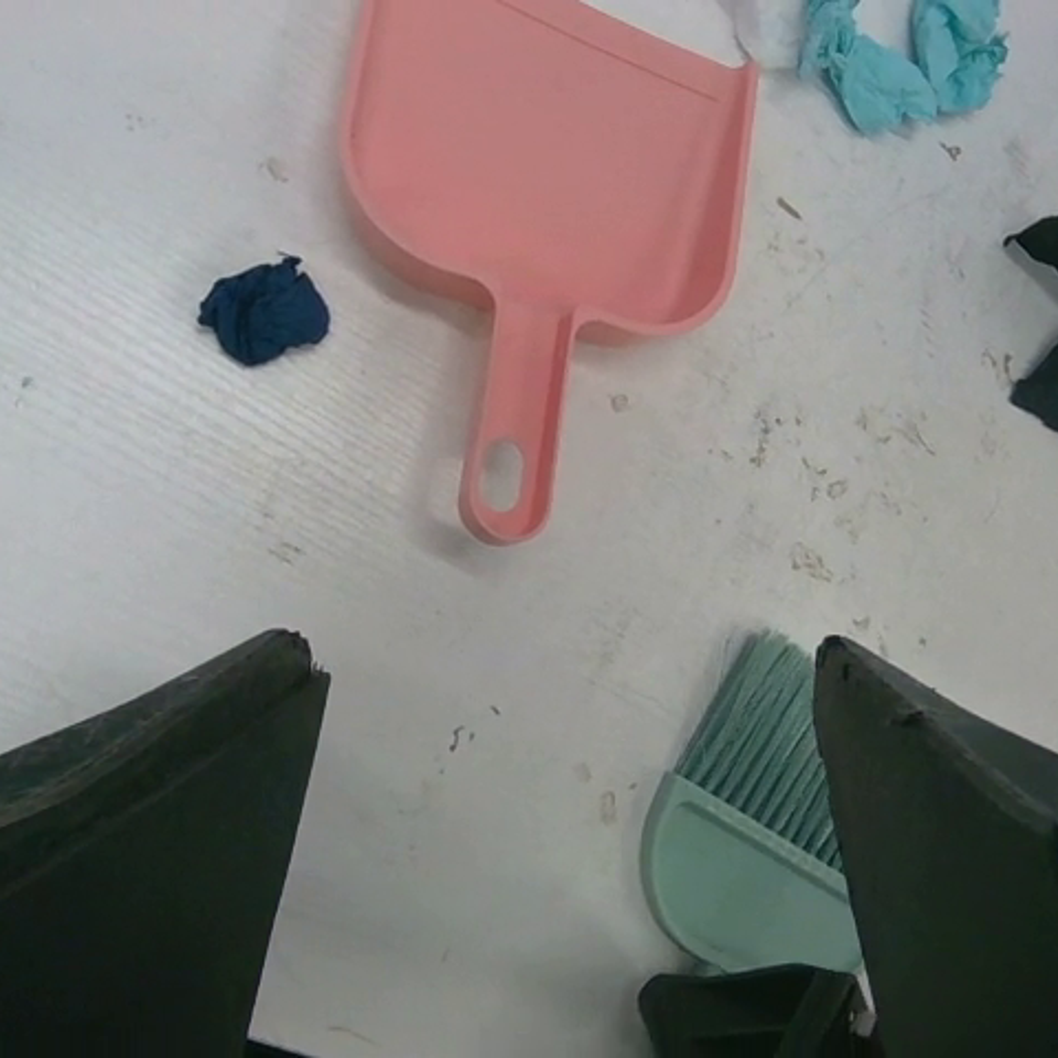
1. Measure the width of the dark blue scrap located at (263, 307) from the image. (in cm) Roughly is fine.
3 centimeters wide.
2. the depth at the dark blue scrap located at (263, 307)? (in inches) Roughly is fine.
Somewhere near 11 inches.
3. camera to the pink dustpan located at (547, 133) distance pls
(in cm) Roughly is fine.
33 centimeters.
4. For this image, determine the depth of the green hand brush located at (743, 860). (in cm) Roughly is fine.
It's about 36 centimeters away.
